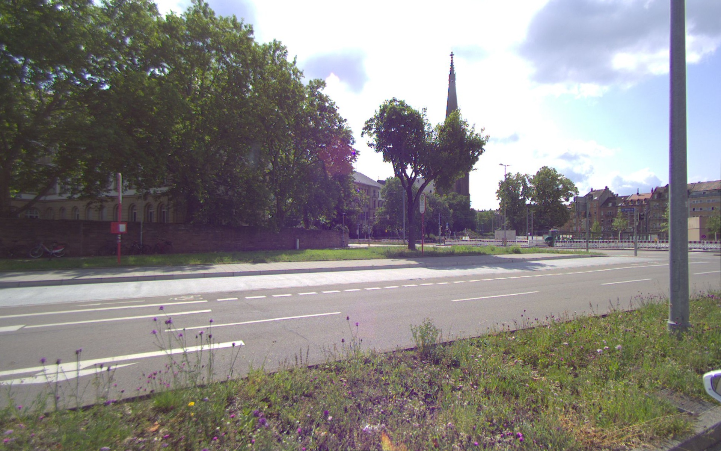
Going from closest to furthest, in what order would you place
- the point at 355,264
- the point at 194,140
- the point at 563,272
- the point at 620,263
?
the point at 563,272 → the point at 355,264 → the point at 620,263 → the point at 194,140

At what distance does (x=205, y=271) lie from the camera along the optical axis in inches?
528

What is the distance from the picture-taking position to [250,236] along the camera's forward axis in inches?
1401

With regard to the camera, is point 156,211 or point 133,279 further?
point 156,211

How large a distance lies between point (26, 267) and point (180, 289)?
757 centimetres

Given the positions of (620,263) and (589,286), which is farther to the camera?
(620,263)

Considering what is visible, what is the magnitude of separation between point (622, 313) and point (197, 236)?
30.6m

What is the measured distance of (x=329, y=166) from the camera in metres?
39.4

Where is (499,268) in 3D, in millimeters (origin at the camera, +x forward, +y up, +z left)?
(16546, -1738, -6092)

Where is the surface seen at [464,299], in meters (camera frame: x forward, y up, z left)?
(8.29, -1.53, -2.27)

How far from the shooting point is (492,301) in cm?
801

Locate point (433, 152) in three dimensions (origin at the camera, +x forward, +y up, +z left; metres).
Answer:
(25.58, 5.04, -4.84)

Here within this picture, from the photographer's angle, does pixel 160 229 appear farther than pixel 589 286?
Yes

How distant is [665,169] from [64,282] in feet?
48.5

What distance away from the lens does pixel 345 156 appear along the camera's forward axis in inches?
1563

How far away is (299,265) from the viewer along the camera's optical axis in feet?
50.2

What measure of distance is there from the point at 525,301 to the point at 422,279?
5.08m

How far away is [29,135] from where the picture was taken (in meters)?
19.3

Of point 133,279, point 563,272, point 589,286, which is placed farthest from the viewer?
point 563,272

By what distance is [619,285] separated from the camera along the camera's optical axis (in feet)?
33.8

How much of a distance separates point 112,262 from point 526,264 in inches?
718

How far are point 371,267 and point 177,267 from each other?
305 inches

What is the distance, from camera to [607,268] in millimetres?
15670
